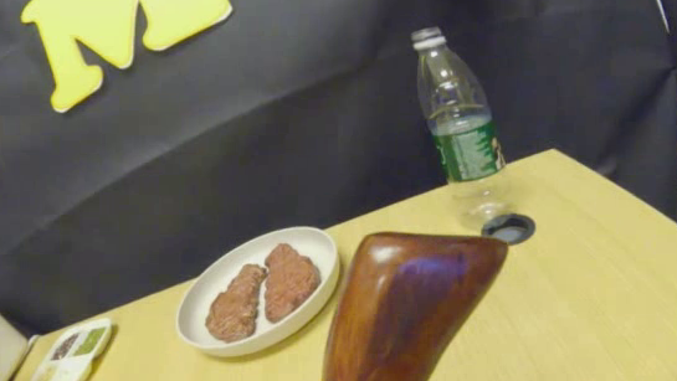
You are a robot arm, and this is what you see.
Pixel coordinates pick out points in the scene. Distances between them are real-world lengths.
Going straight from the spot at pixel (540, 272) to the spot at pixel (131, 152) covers 587 millimeters.
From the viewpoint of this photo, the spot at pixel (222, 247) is 636 millimeters away.
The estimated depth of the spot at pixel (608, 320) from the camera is 209 millimeters.
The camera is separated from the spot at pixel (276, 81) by 549 millimeters.
